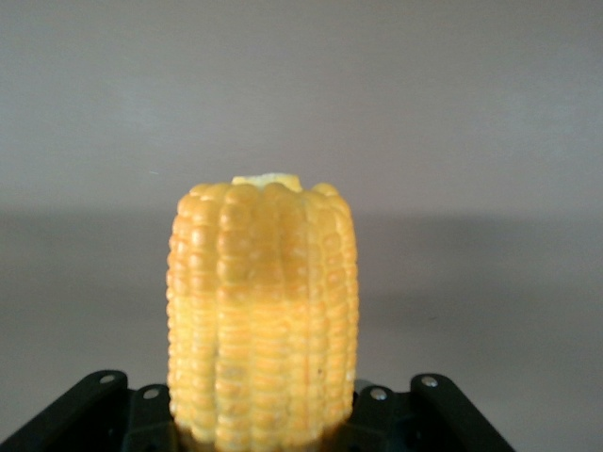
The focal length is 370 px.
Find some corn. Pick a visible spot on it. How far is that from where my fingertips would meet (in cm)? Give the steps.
Where the fingertips would meet: pixel (279, 360), depth ≈ 16.4 cm
Corn: pixel (262, 286), depth ≈ 8.8 cm
Forward = object depth - fingertip depth = 8.8 - 16.4 = -7.6 cm
Right of the fingertips ≈ 0.1 cm
Down from the fingertips ≈ -4.5 cm
Distance = √(forward² + right² + down²) = √((-7.6)² + 0.1² + (-4.5)²) = 8.8 cm
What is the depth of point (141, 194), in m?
0.321
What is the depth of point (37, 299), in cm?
34.4
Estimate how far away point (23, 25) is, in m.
0.301
